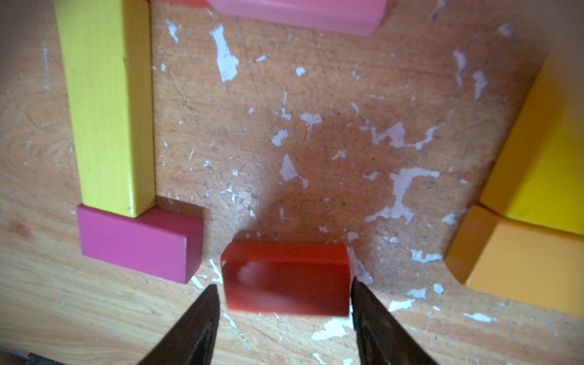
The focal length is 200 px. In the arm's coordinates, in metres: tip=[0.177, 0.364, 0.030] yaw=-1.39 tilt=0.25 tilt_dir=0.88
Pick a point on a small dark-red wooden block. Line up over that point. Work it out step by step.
Small dark-red wooden block: at (286, 278)
Where the gripper would land: (287, 294)
Error right in the picture ≈ 0.001 m
Error up in the picture ≈ 0.009 m
Picture right, in the arm's axes = (cos(yaw), sin(yaw)) = (cos(-1.39), sin(-1.39)) = (0.180, -0.984)
Picture up, in the arm's axes = (-sin(yaw), cos(yaw)) = (0.984, 0.180)
Move = error right × picture right + error up × picture up = 0.001 × (0.180, -0.984) + 0.009 × (0.984, 0.180) = (0.009, 0.001) m
New position = tip + move = (0.177, 0.364) + (0.009, 0.001) = (0.186, 0.365) m
Distance to move = √(0.009² + 0.001²) = 0.009 m
Already lined up (within 0.02 m)? 0.009 < 0.02, so yes
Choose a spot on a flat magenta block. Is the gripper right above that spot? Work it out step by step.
Flat magenta block: at (135, 243)
Where the gripper would land: (287, 294)
Error right in the picture ≈ -0.076 m
Error up in the picture ≈ 0.017 m
Picture right, in the arm's axes = (cos(yaw), sin(yaw)) = (cos(-1.39), sin(-1.39)) = (0.180, -0.984)
Picture up, in the arm's axes = (-sin(yaw), cos(yaw)) = (0.984, 0.180)
Move = error right × picture right + error up × picture up = -0.076 × (0.180, -0.984) + 0.017 × (0.984, 0.180) = (0.003, 0.078) m
New position = tip + move = (0.177, 0.364) + (0.003, 0.078) = (0.180, 0.442) m
Distance to move = √(0.003² + 0.078²) = 0.078 m
Lined up (within 0.02 m)? 0.078 ≥ 0.02, so no
